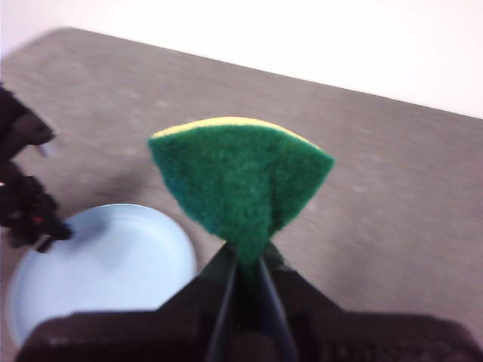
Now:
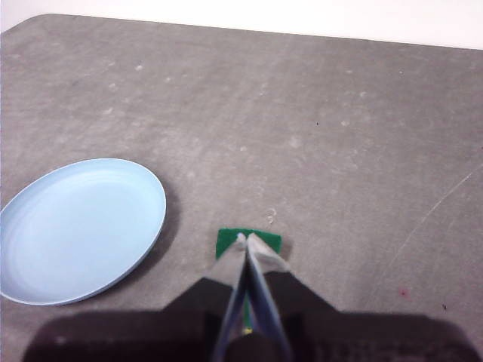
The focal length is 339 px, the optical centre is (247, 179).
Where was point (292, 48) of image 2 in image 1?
[310, 98]
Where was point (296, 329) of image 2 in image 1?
on the gripper
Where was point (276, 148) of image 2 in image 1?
hidden
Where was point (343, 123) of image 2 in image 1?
[356, 188]
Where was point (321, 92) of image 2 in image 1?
[338, 151]
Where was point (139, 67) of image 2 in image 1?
[162, 103]
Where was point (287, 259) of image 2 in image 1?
hidden
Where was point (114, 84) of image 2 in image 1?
[137, 121]
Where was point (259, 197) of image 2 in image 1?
hidden
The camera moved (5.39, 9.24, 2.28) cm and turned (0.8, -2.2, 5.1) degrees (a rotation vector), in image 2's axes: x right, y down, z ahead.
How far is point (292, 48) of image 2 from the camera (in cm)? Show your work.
Same point in image 1: (310, 98)
Lens distortion: small
With the camera's turn undone = (310, 98) rotated by (-0.8, 2.2, -5.1) degrees = (316, 97)
Parallax in y = 97 - 48 = 49 px
Pixels from centre = 97 - 179 = -82 px
Depth = (focal length * move down - pixels from centre * move ahead) / parallax = (339 * 9.24 - (-82) * 2.28) / 49 = (3132.36 - (-186.96)) / 49 = 3319.32 / 49 = 67.7 cm
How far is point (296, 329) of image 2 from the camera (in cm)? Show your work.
Same point in image 1: it moves with the camera, so can't triangulate
Estimated depth: about 6.2 cm
